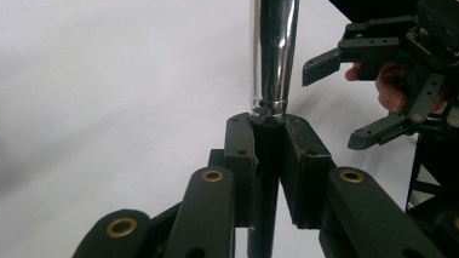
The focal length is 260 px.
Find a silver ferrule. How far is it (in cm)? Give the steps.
Position in the image: (275, 1)
Edge pixels: (252, 56), (292, 56)
Size in pixels = 292 - 252 = 40 px
Physical size: about 1.3 cm
Distance from the camera = focal length * physical size / size in pixels = 260 * 1.3 / 40 = 8.4 cm
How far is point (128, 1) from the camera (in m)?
0.253
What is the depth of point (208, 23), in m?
0.294
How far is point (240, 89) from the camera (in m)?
0.269
